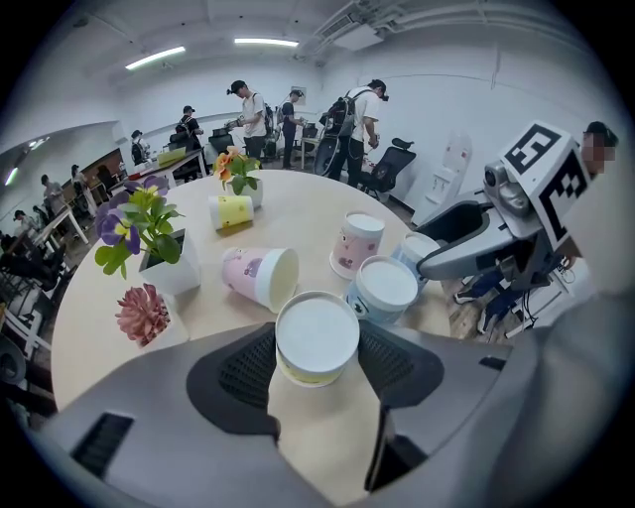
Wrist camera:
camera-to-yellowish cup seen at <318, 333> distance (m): 0.082
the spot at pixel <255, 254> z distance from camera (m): 0.156
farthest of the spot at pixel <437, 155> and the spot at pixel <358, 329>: spot at pixel <437, 155>
